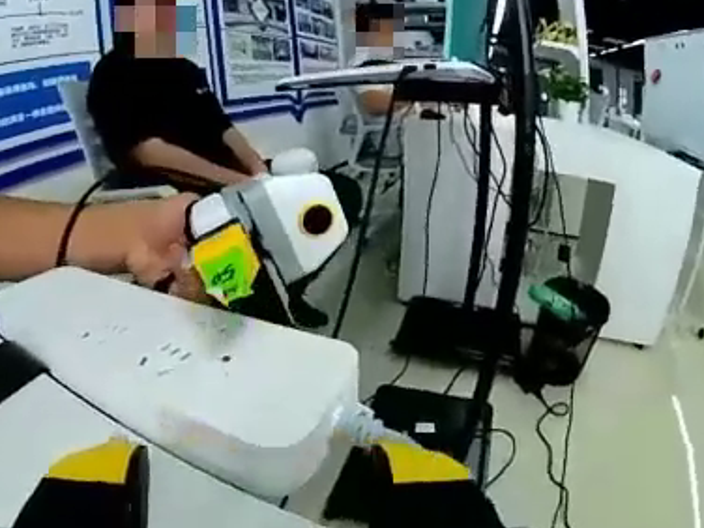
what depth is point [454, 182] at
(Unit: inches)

Around 53.9 in.

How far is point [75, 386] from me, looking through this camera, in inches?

The camera is 5.5 in from point [75, 386].

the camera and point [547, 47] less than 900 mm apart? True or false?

False

